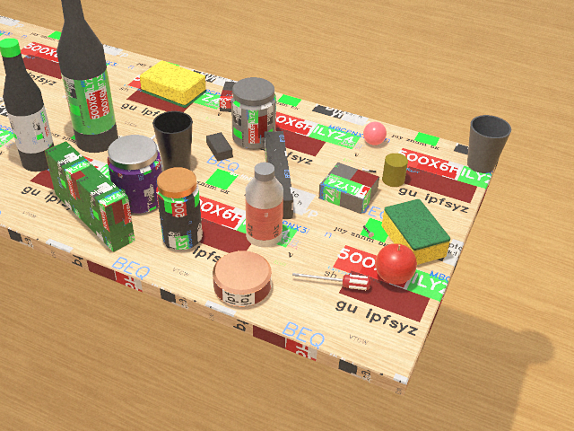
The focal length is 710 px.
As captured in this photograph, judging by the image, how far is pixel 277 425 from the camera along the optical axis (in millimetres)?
1645

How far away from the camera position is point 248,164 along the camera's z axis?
1255 mm

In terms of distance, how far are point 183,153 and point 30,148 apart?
0.850ft

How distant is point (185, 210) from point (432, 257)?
1.252ft

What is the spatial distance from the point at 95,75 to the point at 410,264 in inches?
23.67

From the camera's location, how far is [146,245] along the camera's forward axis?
1099mm

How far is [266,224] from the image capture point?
1071 millimetres

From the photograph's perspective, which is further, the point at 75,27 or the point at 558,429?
the point at 558,429

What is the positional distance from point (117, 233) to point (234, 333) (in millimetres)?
829

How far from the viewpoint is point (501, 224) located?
217.5 cm

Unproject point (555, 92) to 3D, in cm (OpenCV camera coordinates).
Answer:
(104.3, -47.5, 274.5)

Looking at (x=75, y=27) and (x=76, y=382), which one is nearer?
(x=75, y=27)

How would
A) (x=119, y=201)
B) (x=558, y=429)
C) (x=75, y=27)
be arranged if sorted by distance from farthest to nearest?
(x=558, y=429) > (x=75, y=27) > (x=119, y=201)

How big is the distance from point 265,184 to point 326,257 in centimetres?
15.3

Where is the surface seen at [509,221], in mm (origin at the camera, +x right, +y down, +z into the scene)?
(690, 18, 2188)

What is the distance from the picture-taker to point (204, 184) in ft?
3.975

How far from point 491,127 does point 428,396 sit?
0.754 metres

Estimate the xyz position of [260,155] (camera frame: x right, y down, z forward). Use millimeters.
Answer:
(-48, -108, 1275)

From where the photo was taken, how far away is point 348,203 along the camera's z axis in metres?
1.164

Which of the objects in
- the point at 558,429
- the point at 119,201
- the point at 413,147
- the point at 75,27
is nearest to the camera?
the point at 119,201

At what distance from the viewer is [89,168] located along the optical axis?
1089mm

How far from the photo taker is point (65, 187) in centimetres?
112.1

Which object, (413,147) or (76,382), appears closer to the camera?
(413,147)
